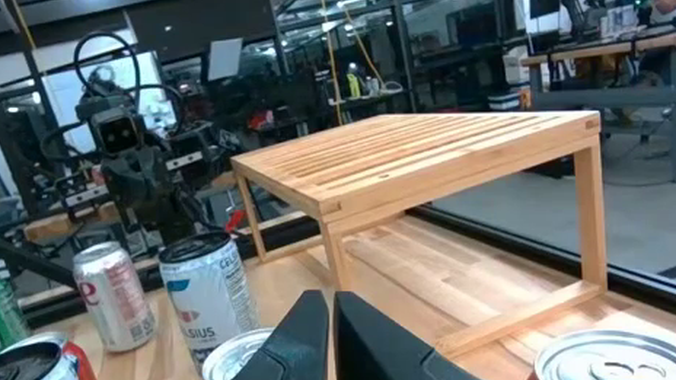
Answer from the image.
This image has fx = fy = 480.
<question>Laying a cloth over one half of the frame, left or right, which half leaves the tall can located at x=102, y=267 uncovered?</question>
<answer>Right</answer>
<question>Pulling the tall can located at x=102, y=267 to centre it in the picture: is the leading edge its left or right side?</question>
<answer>Right</answer>
